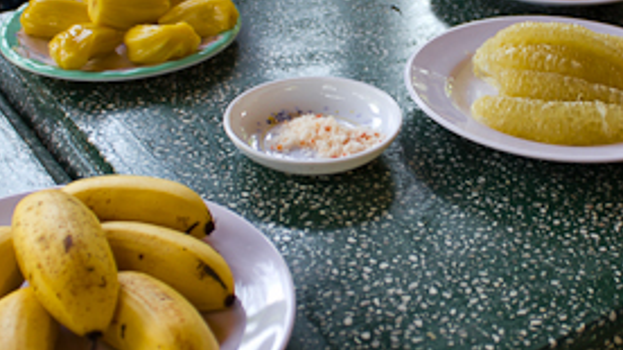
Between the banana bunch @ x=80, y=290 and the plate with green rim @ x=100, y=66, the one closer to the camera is the banana bunch.
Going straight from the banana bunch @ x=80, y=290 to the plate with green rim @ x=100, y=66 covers 347 mm.
